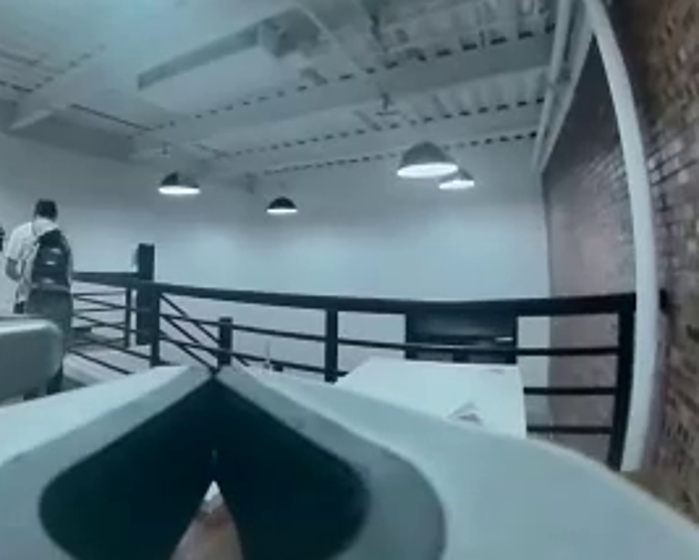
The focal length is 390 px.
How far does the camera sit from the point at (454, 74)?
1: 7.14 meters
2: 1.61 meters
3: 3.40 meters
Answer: 3
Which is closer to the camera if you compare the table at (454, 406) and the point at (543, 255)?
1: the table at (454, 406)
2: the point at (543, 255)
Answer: 1
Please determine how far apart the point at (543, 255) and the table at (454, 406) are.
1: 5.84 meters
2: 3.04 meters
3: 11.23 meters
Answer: 1
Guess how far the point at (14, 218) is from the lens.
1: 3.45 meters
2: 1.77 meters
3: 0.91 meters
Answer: 1
